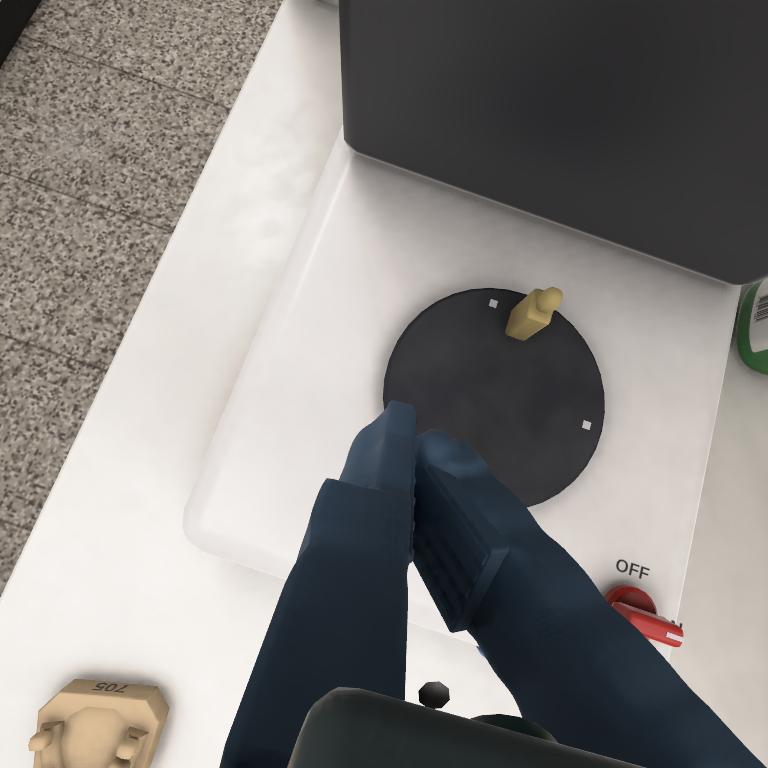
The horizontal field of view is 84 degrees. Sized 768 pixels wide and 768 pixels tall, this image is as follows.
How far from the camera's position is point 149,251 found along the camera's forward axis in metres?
1.249

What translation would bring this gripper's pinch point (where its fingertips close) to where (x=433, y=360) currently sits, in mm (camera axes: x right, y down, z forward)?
(19, -34, 75)

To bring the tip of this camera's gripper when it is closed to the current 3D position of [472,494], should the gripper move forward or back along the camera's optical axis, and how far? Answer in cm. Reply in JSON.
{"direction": "back", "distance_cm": 4.2}

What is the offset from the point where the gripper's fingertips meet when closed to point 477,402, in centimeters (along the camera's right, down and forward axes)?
(4.2, -1.2, 7.3)

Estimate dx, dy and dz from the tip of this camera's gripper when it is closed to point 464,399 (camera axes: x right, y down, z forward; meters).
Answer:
(0.035, -0.014, 0.073)

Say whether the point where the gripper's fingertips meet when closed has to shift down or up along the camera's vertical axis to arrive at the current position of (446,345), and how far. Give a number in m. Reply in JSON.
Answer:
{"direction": "up", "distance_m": 0.043}

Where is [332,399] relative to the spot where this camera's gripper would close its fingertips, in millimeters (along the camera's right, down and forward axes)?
(-36, -14, 82)

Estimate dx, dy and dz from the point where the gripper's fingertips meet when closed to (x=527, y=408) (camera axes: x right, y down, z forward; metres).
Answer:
(0.068, -0.009, 0.074)

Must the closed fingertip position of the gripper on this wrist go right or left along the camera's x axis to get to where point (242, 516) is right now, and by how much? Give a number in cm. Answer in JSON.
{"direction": "left", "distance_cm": 8.0}

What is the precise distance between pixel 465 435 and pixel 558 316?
8.5cm

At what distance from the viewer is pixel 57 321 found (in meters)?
1.197

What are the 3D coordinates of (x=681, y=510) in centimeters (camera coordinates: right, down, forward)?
(16.4, 7.0, 23.4)

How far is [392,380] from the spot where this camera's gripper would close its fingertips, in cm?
7.6

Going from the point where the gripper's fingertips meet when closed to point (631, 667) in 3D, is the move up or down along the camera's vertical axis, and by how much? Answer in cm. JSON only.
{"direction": "down", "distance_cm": 2.6}

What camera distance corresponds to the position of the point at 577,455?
8.69 inches

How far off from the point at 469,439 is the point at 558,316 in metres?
0.085

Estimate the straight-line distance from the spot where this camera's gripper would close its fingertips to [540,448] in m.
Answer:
0.103

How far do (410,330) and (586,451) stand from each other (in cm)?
11.2

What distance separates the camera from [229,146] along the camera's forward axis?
0.339m

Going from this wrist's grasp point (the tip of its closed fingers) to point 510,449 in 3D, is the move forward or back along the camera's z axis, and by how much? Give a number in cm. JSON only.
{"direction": "forward", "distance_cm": 7.0}
